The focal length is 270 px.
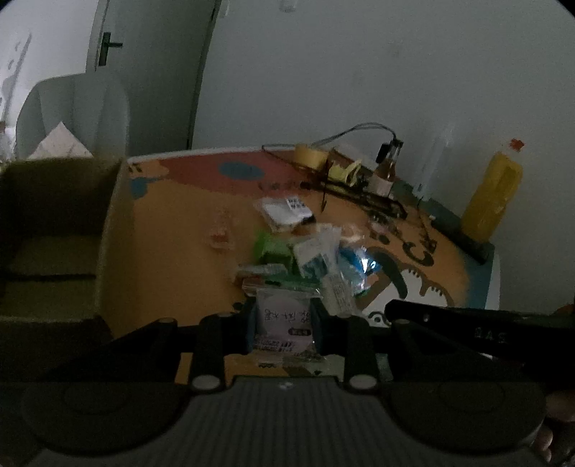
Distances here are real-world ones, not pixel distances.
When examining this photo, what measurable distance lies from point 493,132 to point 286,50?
980 mm

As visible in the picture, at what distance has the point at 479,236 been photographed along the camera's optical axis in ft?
1.844

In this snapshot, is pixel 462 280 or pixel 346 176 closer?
pixel 462 280

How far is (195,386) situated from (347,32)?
1.174 metres

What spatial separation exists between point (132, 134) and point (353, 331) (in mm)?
2040

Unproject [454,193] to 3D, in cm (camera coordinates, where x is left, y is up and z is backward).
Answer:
(-53.8, 15.0, -71.7)

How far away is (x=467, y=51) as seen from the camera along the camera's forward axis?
0.522 meters

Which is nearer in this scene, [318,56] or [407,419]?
[407,419]

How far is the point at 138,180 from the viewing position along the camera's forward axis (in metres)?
0.398

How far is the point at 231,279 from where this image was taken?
0.911 ft

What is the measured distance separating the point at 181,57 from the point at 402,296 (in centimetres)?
199.0

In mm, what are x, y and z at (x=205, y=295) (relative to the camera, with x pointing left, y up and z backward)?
(77, -54, -251)

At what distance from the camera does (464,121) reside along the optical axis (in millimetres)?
624

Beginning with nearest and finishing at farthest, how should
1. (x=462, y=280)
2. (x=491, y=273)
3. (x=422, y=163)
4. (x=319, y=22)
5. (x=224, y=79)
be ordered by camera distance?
(x=462, y=280) < (x=491, y=273) < (x=422, y=163) < (x=319, y=22) < (x=224, y=79)

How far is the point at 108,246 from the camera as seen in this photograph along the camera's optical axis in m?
0.134

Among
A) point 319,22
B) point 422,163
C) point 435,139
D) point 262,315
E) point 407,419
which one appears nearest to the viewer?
point 407,419

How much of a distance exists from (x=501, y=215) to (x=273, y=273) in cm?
62.5

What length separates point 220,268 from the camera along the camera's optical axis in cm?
28.6

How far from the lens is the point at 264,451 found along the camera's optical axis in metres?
0.038

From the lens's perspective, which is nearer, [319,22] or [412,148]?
[412,148]

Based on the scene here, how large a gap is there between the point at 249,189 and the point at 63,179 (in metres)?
0.307

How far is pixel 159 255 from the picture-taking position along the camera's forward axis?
0.276 m

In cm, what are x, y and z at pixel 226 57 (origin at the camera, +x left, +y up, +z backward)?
(37.4, 118.2, -140.3)
